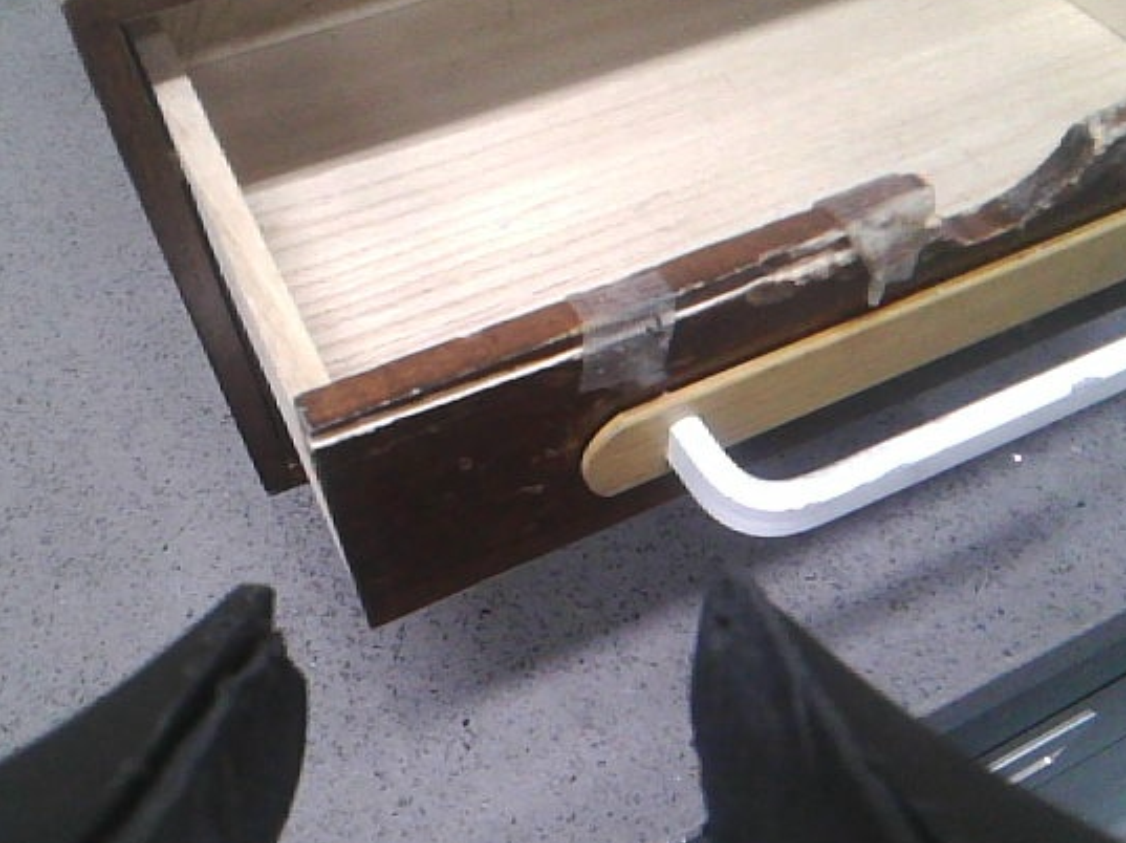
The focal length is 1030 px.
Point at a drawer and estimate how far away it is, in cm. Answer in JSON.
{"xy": [472, 210], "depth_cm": 32.3}
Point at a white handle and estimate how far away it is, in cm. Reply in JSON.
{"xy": [766, 508], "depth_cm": 21.1}
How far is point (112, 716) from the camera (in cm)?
8.4
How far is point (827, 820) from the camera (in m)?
0.085
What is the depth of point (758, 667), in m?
0.102
